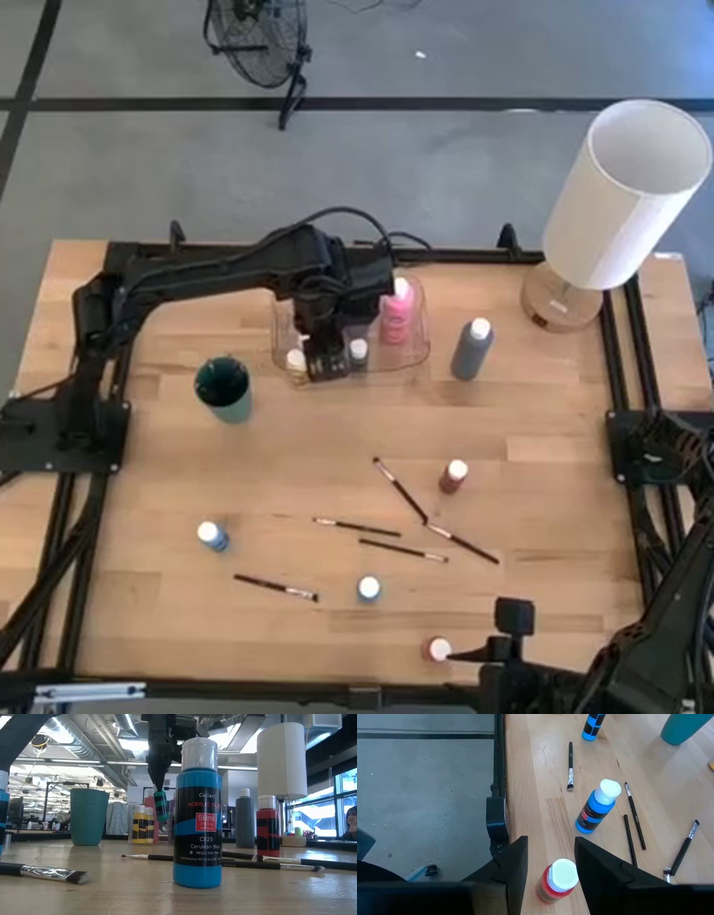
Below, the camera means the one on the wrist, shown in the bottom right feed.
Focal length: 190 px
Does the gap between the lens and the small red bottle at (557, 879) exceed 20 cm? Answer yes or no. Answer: No.
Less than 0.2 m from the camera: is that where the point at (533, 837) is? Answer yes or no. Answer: No.
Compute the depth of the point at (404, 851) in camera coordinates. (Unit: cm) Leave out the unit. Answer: 109.7
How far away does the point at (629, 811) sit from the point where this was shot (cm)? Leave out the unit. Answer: 33.4
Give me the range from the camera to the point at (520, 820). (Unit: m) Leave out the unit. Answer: 0.305
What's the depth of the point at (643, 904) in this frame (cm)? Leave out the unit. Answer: 4.9
